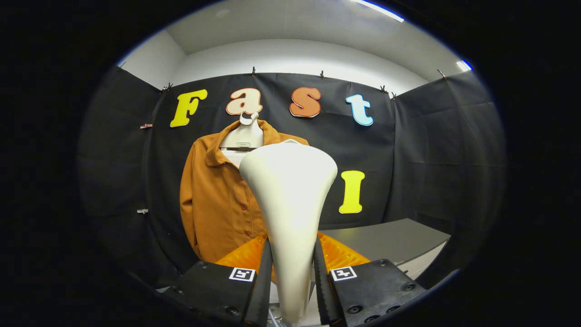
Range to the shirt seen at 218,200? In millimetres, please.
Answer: 373 millimetres or so.
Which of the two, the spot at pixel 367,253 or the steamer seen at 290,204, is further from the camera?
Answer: Looks like the spot at pixel 367,253.
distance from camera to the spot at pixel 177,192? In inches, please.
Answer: The depth is 30 inches.
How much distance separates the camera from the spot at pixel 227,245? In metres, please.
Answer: 0.36 metres, roughly.
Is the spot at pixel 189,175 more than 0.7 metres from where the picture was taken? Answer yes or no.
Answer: no
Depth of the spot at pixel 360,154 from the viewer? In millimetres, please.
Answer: That's 918 millimetres.
